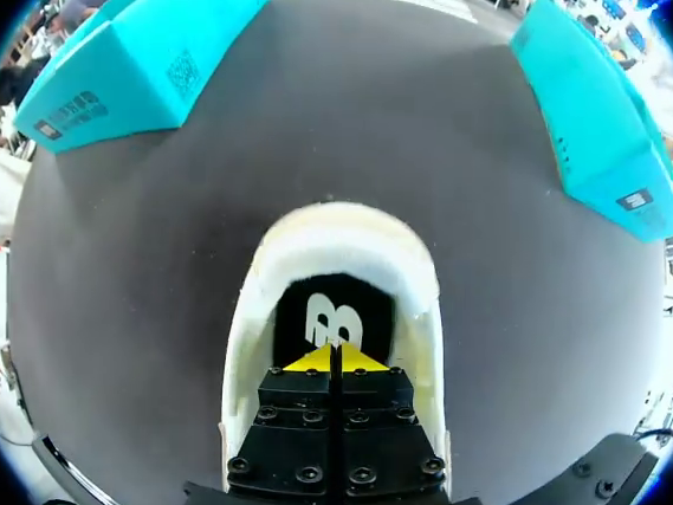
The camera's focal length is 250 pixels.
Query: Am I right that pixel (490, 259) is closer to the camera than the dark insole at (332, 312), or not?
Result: nope
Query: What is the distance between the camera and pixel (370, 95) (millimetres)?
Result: That's 195 millimetres.
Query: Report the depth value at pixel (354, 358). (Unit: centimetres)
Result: Depth: 9.5 centimetres.
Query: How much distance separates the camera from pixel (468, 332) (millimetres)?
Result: The camera is 165 millimetres from pixel (468, 332).
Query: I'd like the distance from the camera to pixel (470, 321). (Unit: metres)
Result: 0.167 metres, roughly.
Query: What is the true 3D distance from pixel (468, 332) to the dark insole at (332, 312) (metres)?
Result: Around 0.119 metres.
